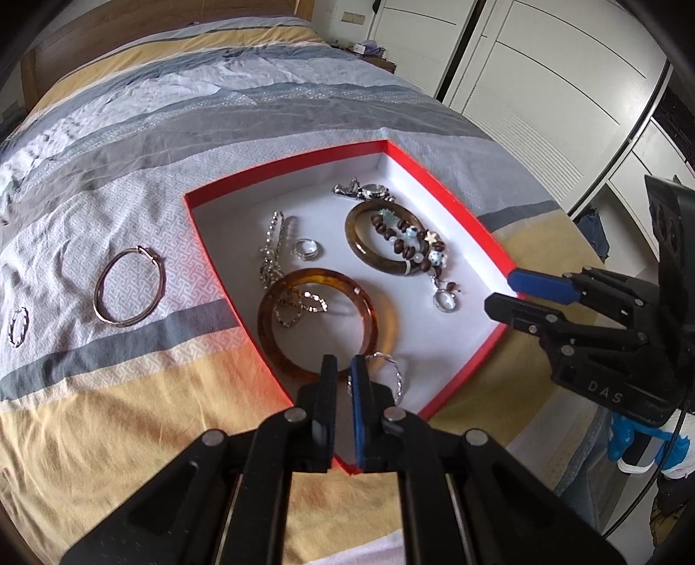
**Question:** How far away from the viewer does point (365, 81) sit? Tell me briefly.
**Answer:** 49.9 centimeters or so.

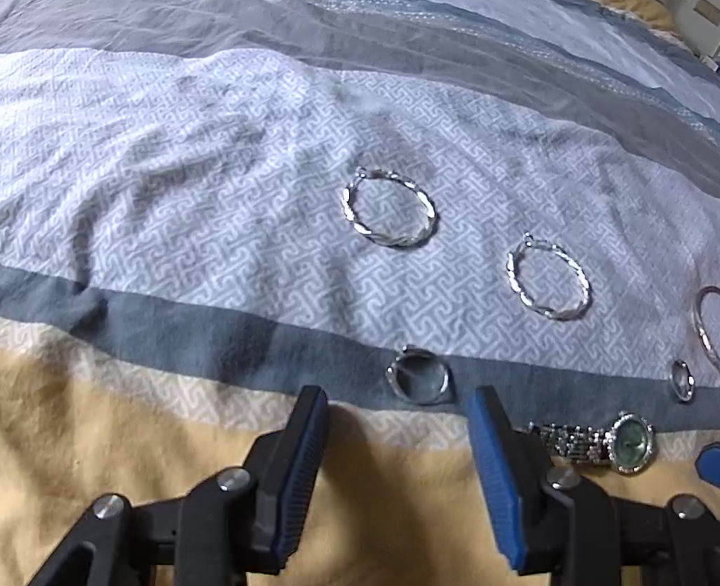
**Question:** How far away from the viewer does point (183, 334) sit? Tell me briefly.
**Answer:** 13.1 centimeters or so.

